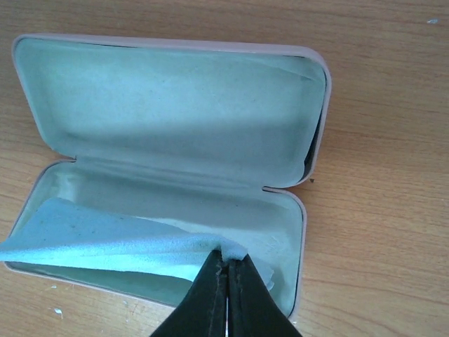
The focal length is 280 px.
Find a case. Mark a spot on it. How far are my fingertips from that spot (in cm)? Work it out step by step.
Where the fingertips would meet: at (228, 260), depth ≈ 9.6 cm
Case: at (187, 135), depth ≈ 15.7 cm
Ahead = object depth - fingertip depth = 15.7 - 9.6 = 6.1 cm
Right of the fingertips ≈ -2.2 cm
Down from the fingertips ≈ -5.1 cm
Straight-line distance = √(ahead² + right² + down²) = √(6.1² + (-2.2)² + (-5.1)²) = 8.2 cm
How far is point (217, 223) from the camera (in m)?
0.154
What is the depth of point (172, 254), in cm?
9.8
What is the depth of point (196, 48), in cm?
12.3
